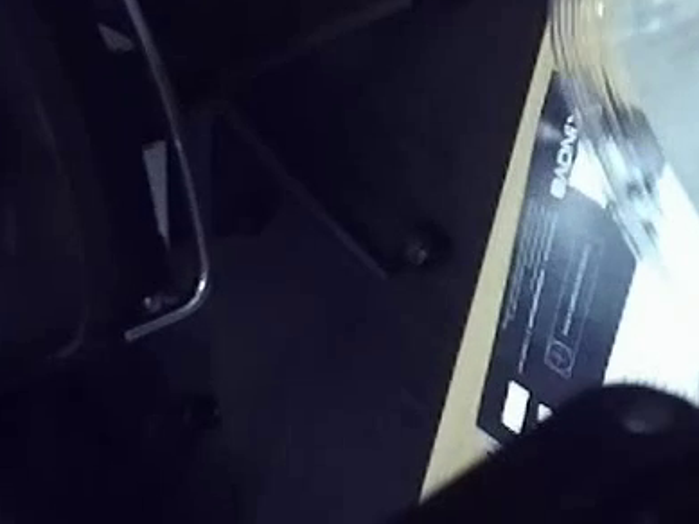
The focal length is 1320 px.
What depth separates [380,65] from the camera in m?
2.213

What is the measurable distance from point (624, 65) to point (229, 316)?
2.437 meters

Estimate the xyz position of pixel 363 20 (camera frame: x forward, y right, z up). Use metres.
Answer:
(2.023, 0.023, 0.366)

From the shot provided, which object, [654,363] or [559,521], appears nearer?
[559,521]

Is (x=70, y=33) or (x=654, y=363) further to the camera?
(x=70, y=33)

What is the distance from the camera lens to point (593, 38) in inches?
17.86

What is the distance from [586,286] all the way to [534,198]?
52mm

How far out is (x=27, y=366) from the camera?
67.94 inches

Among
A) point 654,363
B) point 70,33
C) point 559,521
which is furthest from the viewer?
point 70,33

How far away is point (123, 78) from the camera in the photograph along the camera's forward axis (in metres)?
1.984

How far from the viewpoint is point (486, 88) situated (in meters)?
2.033

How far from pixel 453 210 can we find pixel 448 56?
0.855ft

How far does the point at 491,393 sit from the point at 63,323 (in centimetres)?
112.5

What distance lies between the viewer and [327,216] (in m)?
2.269

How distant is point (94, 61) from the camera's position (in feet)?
6.333

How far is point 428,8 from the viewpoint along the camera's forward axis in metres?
2.073

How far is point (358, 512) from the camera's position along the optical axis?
2.707 meters

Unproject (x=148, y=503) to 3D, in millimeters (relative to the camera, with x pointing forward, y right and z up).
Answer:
(3399, -455, -571)

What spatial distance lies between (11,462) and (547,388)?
244.4 cm

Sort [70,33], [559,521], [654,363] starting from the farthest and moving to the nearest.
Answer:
1. [70,33]
2. [654,363]
3. [559,521]

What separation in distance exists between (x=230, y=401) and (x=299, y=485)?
244 mm

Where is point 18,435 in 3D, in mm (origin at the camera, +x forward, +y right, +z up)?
(3082, -675, -362)
